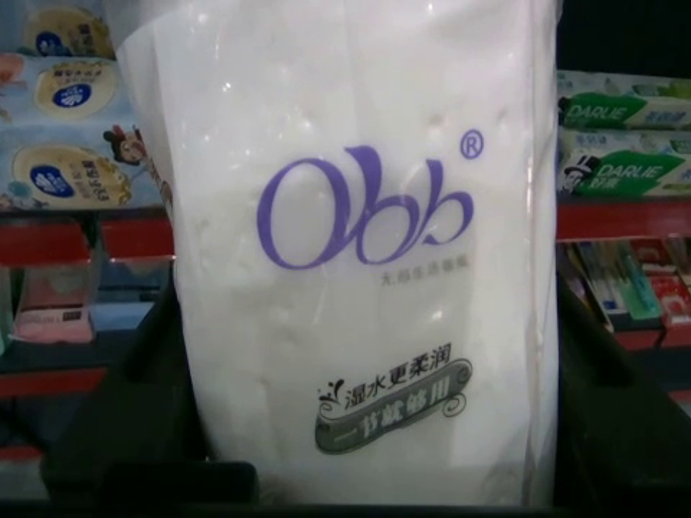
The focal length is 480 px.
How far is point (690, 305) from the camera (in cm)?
90.7
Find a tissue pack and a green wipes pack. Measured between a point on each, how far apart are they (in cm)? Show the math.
Tissue pack: pixel (20, 117), depth ≈ 31.4 cm
Green wipes pack: pixel (631, 164), depth ≈ 42.5 cm
Gap across the image ≈ 48.2 cm
Depth gap = 42.5 - 31.4 = 11.1 cm
Straight-line distance = √(gap across the image² + depth gap²) = √(48.2² + 11.1²) = 49.5 cm
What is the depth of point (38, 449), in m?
1.05
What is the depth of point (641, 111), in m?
0.47
